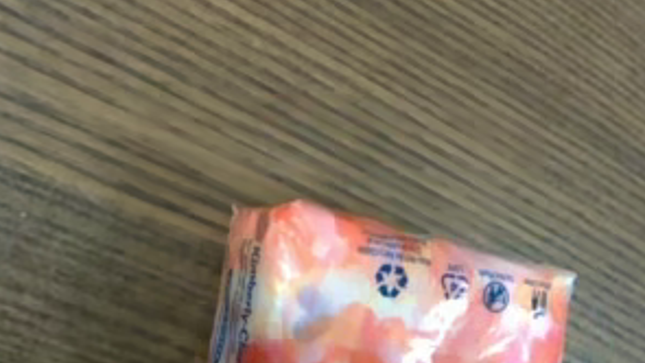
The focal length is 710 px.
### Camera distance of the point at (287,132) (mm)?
125 millimetres.

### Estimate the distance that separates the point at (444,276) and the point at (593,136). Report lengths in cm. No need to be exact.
Best guess: 7 centimetres.

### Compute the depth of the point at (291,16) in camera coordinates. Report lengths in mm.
Its depth is about 127 millimetres.

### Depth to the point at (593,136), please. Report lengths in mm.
Somewhere near 160 millimetres.

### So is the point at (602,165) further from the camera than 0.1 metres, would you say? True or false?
true

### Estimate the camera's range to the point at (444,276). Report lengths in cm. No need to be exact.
That's 11 centimetres.

